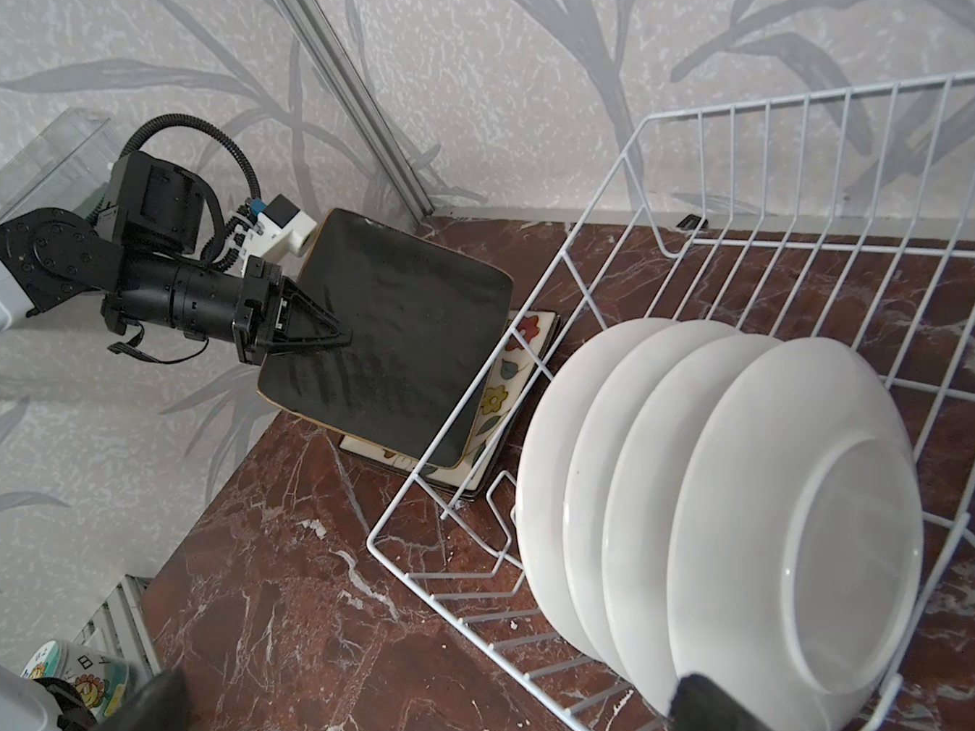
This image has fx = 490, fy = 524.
What lateral offset do the fingertips have to make up to be aligned with the square plate at (399, 331) (metres)? Answer in a sentence.
Answer:
To line the gripper up with the square plate at (399, 331), it needs to move 0.017 m left.
How much does the wrist need to advance for the fingertips to be even with the square plate at (399, 331) (metres)? Answer in a sentence.
Answer:
The approach-axis offset between the TCP and the square plate at (399, 331) is 0.396 m.
